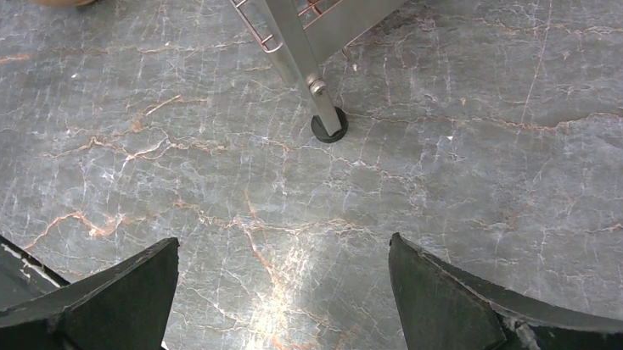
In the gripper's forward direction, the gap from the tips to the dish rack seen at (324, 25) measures 10 cm.
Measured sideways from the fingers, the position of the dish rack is 2 cm right.
